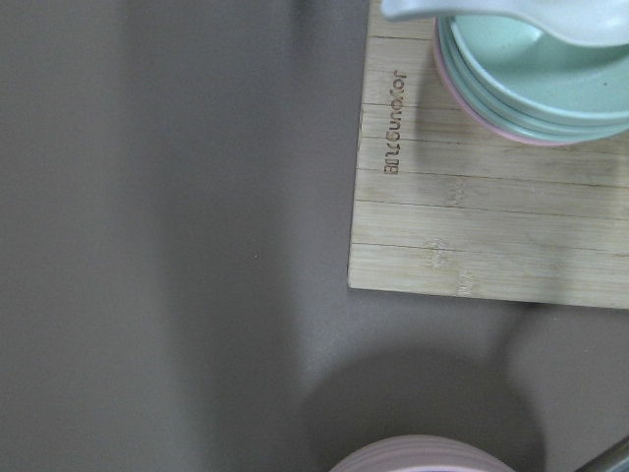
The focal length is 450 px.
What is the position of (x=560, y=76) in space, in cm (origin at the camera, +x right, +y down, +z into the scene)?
(13.6, -8.8, 25.2)

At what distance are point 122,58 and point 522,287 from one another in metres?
0.337

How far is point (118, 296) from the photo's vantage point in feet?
1.165

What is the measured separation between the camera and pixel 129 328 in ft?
1.172

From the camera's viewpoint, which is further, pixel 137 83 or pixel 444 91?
pixel 137 83

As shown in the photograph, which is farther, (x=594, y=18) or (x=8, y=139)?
(x=8, y=139)

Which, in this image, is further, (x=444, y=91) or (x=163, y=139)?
(x=163, y=139)

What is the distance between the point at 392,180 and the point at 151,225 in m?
0.185

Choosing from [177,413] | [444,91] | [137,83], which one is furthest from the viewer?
[177,413]

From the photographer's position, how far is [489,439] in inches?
13.85

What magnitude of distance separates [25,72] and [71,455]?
0.306 m

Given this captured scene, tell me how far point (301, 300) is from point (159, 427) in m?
0.155

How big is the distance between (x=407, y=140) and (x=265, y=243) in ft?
0.421

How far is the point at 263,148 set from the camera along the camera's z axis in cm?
33.8

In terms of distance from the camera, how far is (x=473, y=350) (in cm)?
34.5

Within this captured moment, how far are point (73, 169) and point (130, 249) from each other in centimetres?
7.4

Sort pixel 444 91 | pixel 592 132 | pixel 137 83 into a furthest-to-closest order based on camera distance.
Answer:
pixel 137 83 > pixel 444 91 > pixel 592 132

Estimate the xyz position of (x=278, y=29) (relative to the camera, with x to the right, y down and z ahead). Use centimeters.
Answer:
(-2.7, -14.9, 32.9)

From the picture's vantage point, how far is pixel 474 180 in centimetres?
31.9

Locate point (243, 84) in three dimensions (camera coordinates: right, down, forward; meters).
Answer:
(-0.053, -0.111, 0.334)

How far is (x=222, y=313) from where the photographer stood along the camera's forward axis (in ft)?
1.156

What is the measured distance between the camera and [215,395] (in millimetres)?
359

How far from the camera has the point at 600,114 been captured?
0.634 feet
